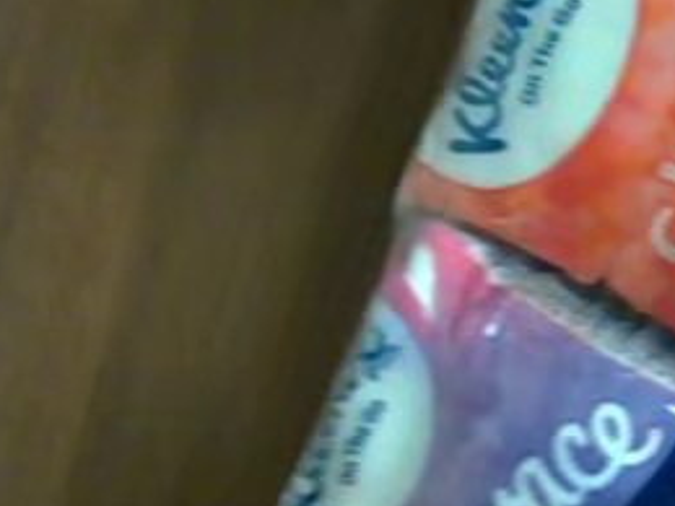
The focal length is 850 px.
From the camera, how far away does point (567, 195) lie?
3.50 inches

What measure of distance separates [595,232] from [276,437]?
4.70 inches

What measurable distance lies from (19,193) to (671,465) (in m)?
0.201

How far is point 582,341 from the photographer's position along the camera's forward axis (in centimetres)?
8.3

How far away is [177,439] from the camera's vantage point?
20.7cm

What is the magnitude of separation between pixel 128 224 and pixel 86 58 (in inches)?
1.71

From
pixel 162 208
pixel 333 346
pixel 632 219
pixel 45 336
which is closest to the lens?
pixel 632 219

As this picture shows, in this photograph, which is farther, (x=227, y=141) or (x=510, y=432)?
(x=227, y=141)

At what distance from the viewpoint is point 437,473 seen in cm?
9.1

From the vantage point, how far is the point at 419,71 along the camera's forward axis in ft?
0.558

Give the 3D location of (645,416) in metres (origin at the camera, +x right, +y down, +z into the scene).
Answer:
(0.030, 0.016, 0.080)

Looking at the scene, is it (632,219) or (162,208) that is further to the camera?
(162,208)

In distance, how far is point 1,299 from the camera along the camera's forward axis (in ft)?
0.800

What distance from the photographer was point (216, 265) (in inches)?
7.87

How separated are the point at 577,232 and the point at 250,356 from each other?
11.9cm

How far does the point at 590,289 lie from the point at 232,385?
0.407ft

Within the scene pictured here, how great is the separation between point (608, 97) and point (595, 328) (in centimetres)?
2.4

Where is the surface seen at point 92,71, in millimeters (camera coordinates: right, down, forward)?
(-60, -44, 222)

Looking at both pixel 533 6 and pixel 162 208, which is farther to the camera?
pixel 162 208

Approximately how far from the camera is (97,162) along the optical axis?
0.221 meters

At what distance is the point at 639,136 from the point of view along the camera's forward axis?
86mm

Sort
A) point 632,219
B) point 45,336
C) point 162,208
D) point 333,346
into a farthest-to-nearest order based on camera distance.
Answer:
point 45,336 → point 162,208 → point 333,346 → point 632,219

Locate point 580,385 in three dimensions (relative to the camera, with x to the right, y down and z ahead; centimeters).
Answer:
(2.5, 1.3, 8.2)
